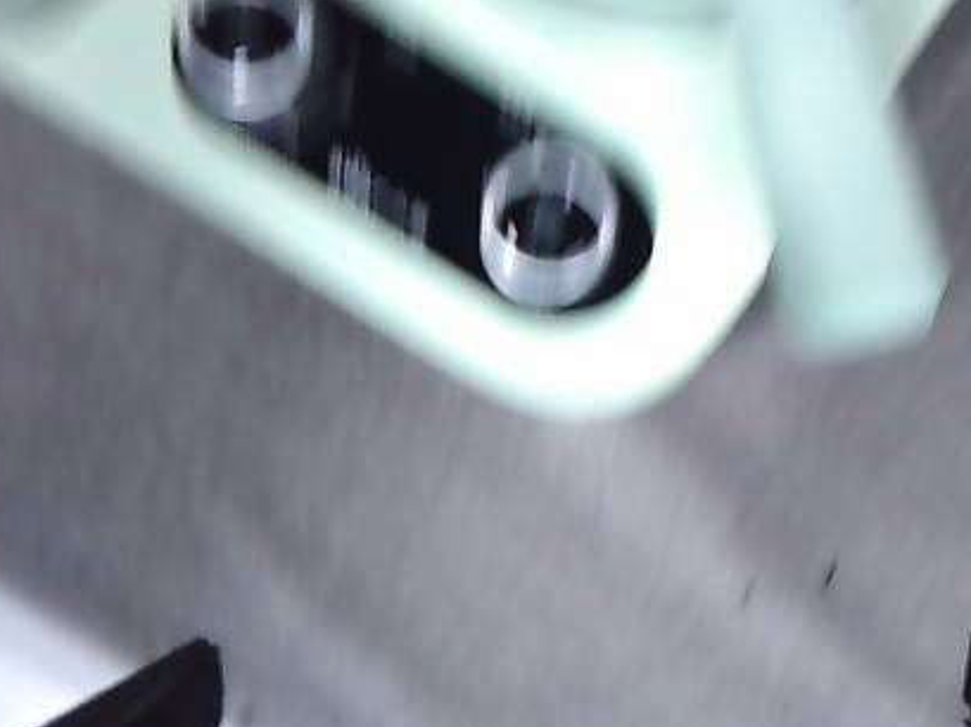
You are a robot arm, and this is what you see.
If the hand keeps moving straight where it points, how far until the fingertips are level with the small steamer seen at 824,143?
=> 4.3 inches.
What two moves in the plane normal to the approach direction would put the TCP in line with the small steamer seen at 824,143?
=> Right by 1.7 inches, then up by 1.8 inches.
